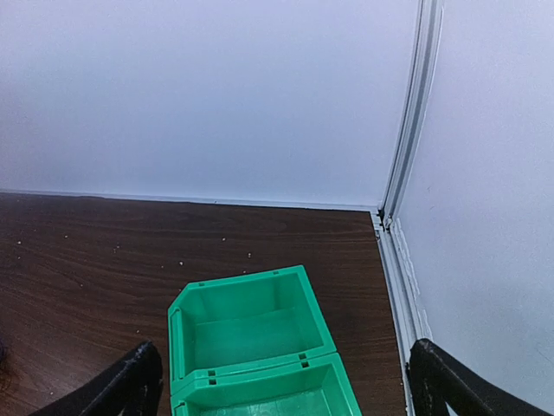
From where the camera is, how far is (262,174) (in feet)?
1.86

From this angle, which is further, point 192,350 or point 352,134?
point 352,134

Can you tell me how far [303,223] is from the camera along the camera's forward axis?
536 millimetres

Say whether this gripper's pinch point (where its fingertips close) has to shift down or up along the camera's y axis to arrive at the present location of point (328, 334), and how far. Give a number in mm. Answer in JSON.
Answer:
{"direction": "down", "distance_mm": 76}

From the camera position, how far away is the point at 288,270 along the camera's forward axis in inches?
13.57

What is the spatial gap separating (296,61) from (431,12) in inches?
9.25

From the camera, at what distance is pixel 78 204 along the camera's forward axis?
57.4 centimetres

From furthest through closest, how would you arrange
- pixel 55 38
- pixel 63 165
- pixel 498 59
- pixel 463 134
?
pixel 63 165
pixel 55 38
pixel 463 134
pixel 498 59

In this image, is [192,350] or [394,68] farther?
[394,68]

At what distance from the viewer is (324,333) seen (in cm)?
27.9

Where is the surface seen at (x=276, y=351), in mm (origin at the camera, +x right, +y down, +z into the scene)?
(-6, 180, 336)

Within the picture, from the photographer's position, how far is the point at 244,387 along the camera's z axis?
0.805 feet

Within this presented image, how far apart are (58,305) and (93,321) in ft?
0.27

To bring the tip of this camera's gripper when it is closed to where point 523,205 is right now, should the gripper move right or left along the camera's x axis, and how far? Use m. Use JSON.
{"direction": "right", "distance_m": 0.217}

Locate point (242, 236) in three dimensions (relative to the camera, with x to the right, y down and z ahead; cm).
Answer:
(-6.7, 5.2, 50.5)

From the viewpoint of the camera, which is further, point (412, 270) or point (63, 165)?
point (63, 165)

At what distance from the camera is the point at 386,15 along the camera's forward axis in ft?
1.22

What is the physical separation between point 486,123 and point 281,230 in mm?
369

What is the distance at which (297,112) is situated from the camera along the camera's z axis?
488mm

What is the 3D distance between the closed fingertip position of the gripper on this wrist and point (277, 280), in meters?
0.25

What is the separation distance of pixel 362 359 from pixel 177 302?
9.59 inches

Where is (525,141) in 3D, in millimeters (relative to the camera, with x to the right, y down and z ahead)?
(222, -59, 199)

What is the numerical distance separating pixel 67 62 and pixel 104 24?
0.12m

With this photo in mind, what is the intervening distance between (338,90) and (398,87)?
4.17 inches

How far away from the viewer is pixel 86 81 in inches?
18.08

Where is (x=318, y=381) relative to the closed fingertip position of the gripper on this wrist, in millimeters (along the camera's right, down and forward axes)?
(38, 136, 187)

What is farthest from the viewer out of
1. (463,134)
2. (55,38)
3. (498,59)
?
(55,38)
